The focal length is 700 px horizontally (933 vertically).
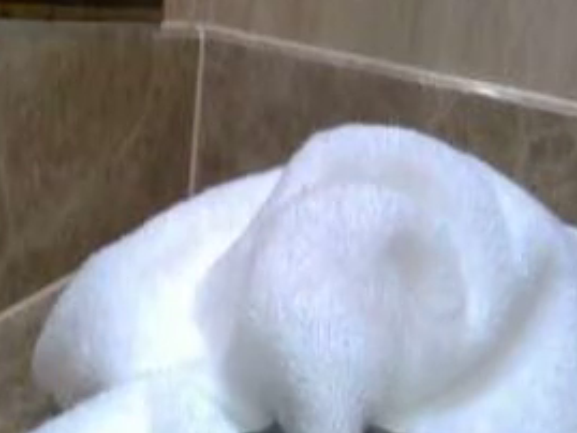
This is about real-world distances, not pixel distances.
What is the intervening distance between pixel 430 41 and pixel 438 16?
15mm

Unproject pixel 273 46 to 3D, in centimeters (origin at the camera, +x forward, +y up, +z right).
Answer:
(54.4, 10.0, -1.3)

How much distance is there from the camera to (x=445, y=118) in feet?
1.691

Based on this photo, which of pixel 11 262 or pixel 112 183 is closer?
pixel 11 262

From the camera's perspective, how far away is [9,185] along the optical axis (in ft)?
1.151

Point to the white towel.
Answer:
(389, 326)

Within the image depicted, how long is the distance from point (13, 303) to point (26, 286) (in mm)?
11

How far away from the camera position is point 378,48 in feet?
1.748

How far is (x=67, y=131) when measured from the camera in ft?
1.292

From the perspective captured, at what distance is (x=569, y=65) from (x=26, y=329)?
38.9 centimetres

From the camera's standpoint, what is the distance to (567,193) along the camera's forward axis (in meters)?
0.498

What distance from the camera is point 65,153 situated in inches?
15.48

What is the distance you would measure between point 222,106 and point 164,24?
0.237 feet

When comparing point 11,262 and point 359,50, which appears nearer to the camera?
point 11,262

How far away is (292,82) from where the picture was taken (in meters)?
0.540

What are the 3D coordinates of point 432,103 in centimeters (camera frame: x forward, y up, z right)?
(51.6, 6.3, 10.5)

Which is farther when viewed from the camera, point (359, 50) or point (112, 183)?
point (359, 50)

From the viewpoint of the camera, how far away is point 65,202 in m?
0.396
